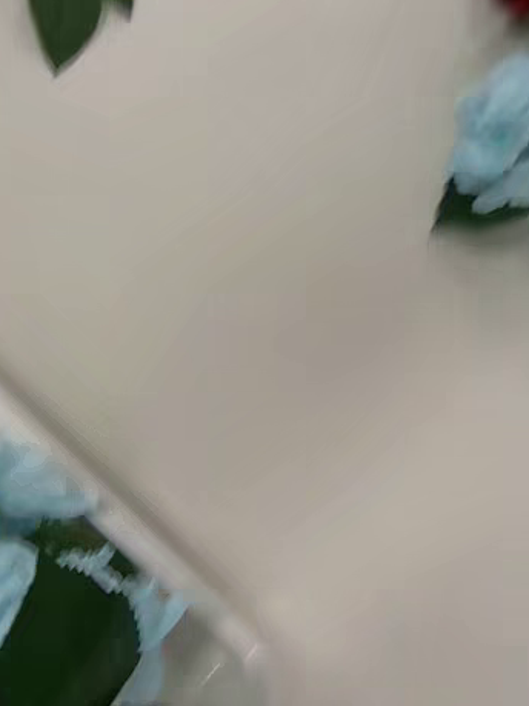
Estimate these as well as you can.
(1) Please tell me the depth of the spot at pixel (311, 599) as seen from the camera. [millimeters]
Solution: That's 361 millimeters.
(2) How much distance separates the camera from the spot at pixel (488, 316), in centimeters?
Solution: 43.2 centimeters from the camera.
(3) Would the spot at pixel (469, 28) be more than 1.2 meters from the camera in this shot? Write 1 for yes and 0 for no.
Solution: 0
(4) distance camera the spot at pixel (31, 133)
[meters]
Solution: It's 0.374 meters away.
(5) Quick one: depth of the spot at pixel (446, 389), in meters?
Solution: The spot at pixel (446, 389) sits about 0.412 meters away.
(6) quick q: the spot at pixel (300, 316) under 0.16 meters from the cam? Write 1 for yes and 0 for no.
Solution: 0
